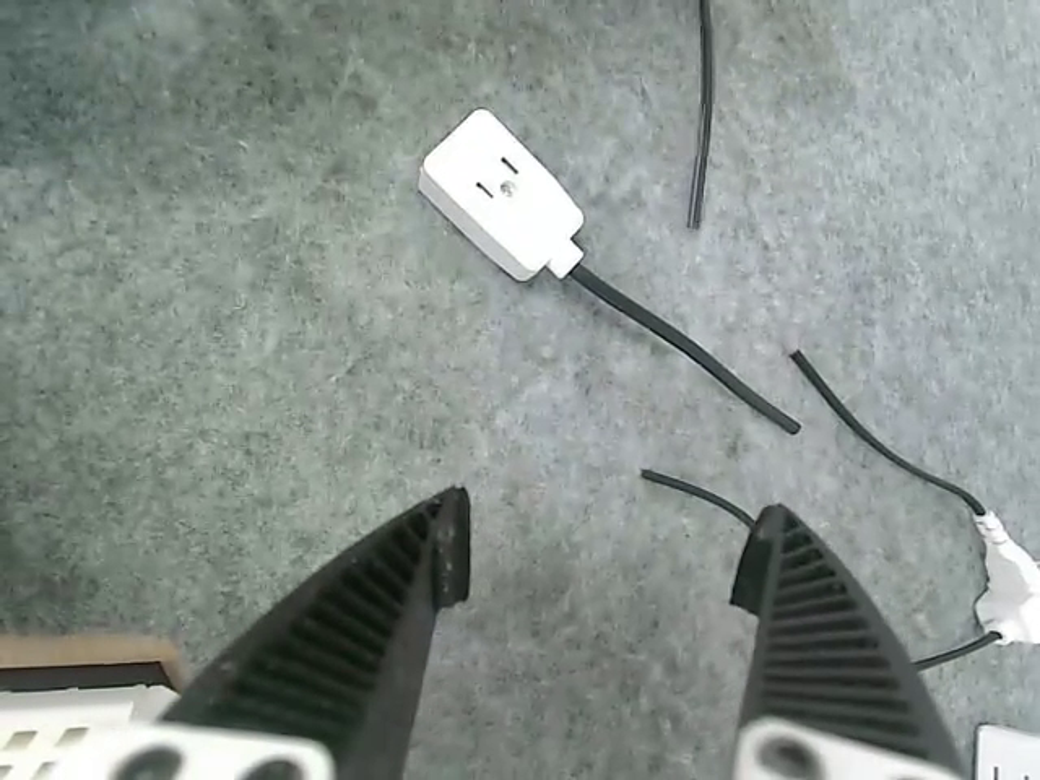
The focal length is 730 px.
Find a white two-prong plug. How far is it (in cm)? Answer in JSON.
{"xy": [481, 177], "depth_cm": 23.1}
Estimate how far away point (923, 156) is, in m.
0.352
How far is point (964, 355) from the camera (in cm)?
35.6
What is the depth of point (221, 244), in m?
0.217
